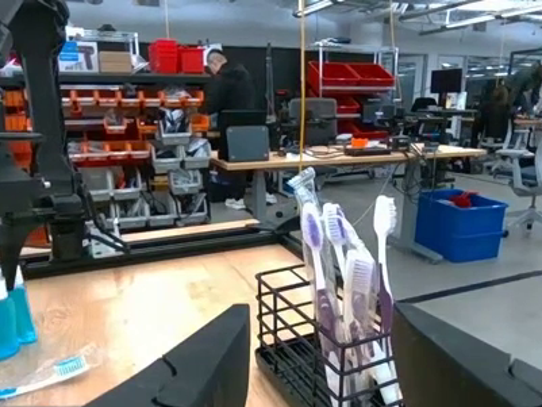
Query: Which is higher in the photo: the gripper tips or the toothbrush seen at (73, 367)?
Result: the gripper tips
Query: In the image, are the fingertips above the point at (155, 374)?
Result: yes
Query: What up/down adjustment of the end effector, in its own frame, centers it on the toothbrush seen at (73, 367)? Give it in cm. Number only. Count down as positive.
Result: 21.8
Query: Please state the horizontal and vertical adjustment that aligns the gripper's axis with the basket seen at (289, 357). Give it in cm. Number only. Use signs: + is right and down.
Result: (0.1, 20.7)
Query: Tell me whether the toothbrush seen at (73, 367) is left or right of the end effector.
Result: left
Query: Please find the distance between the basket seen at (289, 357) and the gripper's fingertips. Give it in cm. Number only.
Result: 34.9
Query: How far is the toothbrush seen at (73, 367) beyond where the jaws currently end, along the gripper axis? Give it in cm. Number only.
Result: 27.8
